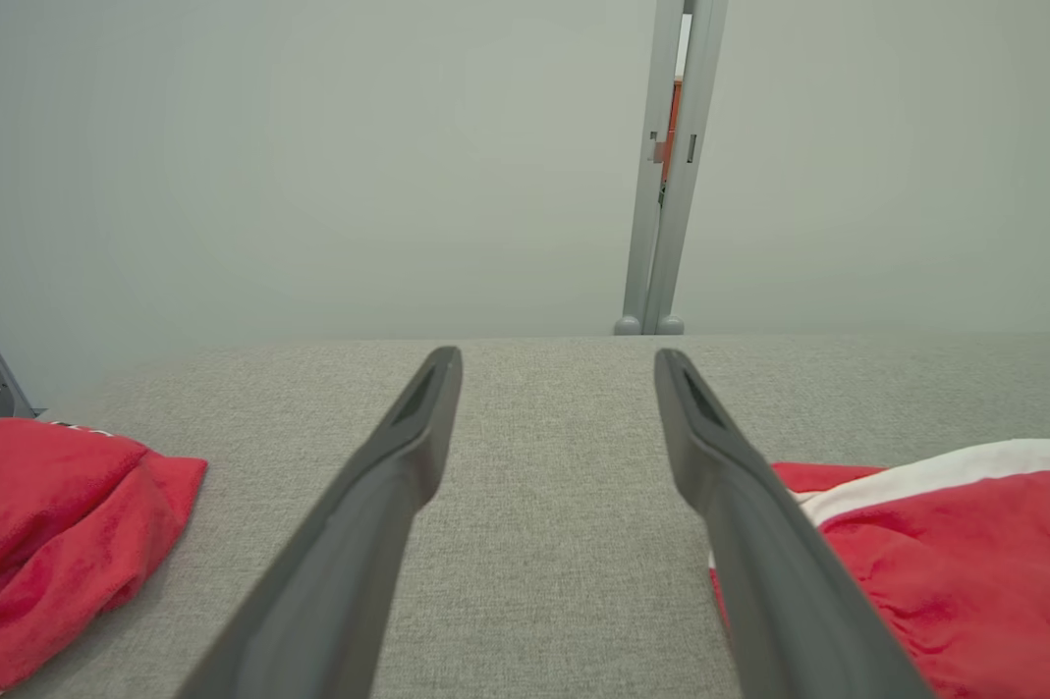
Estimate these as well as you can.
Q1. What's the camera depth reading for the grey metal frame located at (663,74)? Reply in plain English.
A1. Along the camera's viewing axis, the grey metal frame located at (663,74) is 56.7 centimeters out.

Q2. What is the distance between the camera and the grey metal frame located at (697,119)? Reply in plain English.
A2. From the lens, the grey metal frame located at (697,119) is about 59.3 centimeters away.

